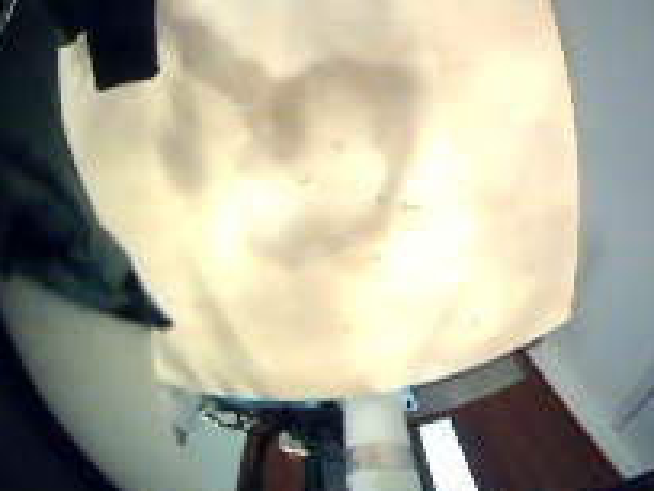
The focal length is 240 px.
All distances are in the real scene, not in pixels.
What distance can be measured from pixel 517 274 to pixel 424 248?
0.133 meters

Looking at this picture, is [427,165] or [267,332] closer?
[427,165]

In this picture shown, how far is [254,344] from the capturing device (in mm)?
336

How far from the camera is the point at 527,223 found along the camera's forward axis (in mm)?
208

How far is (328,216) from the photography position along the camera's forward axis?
23.4cm

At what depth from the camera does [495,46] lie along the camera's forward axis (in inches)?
5.12

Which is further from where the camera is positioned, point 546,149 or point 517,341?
point 517,341

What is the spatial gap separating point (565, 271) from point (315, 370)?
0.370m

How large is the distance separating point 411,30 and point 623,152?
13.96 inches

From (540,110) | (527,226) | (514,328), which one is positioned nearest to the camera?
(540,110)

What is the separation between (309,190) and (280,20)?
0.524ft

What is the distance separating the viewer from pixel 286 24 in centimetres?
15.9

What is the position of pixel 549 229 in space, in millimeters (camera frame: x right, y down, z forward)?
(256, 2, 208)

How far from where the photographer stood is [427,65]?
0.506ft

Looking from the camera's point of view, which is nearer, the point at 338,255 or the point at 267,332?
the point at 338,255

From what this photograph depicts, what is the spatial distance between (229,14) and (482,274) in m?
0.383

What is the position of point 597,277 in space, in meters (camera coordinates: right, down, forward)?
(0.496, 0.121, 0.289)

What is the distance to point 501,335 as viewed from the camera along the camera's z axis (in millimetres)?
289

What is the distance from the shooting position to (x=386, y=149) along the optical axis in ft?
0.643

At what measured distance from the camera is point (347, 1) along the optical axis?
0.458 ft

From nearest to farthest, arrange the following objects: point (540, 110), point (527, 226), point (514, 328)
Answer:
point (540, 110) < point (527, 226) < point (514, 328)

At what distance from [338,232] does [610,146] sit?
15.96 inches

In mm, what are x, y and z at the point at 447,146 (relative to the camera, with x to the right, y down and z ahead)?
(107, -87, 185)
